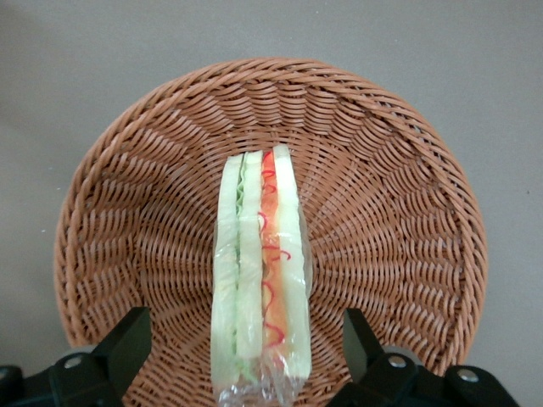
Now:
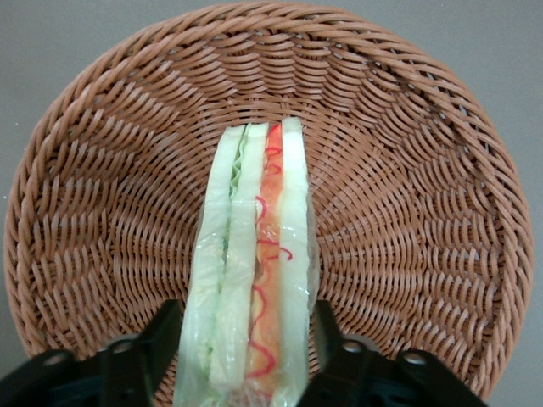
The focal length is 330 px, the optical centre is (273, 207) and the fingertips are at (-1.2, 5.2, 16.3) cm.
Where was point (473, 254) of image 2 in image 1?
[441, 243]
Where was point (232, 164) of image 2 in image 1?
[236, 187]
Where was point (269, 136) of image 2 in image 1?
[264, 162]
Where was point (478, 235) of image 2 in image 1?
[442, 226]
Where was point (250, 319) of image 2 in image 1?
[262, 306]
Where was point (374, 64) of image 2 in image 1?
[342, 98]
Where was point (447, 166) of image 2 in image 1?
[411, 173]
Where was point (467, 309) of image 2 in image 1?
[441, 289]
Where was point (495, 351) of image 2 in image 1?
[465, 320]
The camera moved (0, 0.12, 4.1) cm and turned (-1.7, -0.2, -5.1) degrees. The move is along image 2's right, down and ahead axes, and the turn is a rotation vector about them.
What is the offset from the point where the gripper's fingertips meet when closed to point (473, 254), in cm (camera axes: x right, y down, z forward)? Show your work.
In image 1: (441, 243)
Lens distortion: small
Without the rotation = (441, 243) rotated by (1.7, 0.2, 5.1) degrees = (438, 248)
Parallax in x = 438 - 473 = -35 px
Pixels from centre = 438 - 273 = 165 px
Depth = (focal length × move right - pixels from centre × move ahead) / parallax = (330 × 0 - 165 × 4.1) / (-35) = (0 - 676.5) / (-35) = -676.5 / (-35) = 19.3 cm
Right of the camera = (x - centre x) × depth / focal length = (473 - 273) × 19.3 / 330 = 11.7 cm
Down from the camera = (y - centre y) × depth / focal length = (254 - 207) × 19.3 / 330 = 2.7 cm
Offset = (right, down, depth) - fingertips = (11.7, 2.7, 19.3) - (-1.2, 5.2, 16.3) = (12.9, -2.5, 3.0) cm
Would the fingertips close on that exact spot? no
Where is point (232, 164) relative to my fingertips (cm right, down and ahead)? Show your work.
In image 1: (236, 187)
Lens distortion: small
Without the rotation = (236, 187) rotated by (1.7, 0.2, 5.1) degrees = (239, 174)
Parallax in y = 174 - 164 = 10 px
Pixels from centre = 174 - 207 = -33 px
Depth = (focal length × move down - pixels from centre × move ahead) / parallax = (330 × 0.12 - (-33) × 4.1) / 10 = (39.6 - (-135.3)) / 10 = 174.9 / 10 = 17.5 cm
Right of the camera = (x - centre x) × depth / focal length = (232 - 273) × 17.5 / 330 = -2.2 cm
Down from the camera = (y - centre y) × depth / focal length = (164 - 207) × 17.5 / 330 = -2.3 cm
Offset = (right, down, depth) - fingertips = (-2.2, -2.3, 17.5) - (-1.2, 5.2, 16.3) = (-1.0, -7.5, 1.2) cm
Would the fingertips close on that exact spot? no
